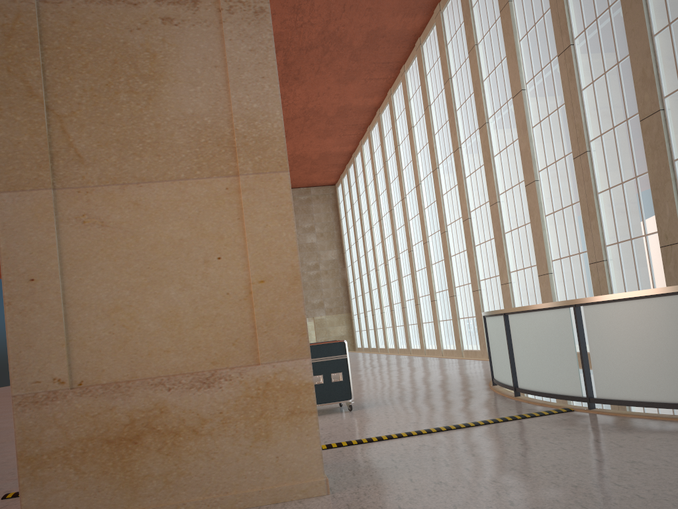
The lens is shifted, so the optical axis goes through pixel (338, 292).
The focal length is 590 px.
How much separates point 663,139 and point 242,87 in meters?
13.1

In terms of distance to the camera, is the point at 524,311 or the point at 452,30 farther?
the point at 452,30

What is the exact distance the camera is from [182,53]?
644 centimetres

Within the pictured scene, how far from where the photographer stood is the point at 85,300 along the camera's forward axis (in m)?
6.06

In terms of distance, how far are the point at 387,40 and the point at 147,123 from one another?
95.0 ft

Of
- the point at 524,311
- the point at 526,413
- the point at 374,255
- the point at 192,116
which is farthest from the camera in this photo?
the point at 374,255

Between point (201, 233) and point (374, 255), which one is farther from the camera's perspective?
point (374, 255)

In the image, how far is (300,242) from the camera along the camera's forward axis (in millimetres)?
61149

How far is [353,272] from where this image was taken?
5773cm

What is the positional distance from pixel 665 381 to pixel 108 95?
786 cm

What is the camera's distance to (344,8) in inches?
1126

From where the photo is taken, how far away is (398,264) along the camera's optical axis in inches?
1625

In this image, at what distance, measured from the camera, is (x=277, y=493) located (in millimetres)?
6132

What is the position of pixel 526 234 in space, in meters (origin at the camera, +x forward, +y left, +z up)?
(23.25, -7.42, 2.33)

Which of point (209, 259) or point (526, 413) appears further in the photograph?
point (526, 413)

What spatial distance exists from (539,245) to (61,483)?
19.5 m

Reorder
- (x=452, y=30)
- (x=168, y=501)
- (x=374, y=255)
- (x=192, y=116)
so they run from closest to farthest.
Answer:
1. (x=168, y=501)
2. (x=192, y=116)
3. (x=452, y=30)
4. (x=374, y=255)

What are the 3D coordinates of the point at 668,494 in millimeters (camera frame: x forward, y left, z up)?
(4938, -2776, -1699)

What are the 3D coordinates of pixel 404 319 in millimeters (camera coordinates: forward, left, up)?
(41261, -4639, -1841)

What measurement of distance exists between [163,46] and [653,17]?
1426 centimetres

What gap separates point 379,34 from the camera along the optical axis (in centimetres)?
3144

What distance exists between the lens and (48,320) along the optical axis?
19.5ft

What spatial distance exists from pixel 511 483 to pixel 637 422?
10.4ft
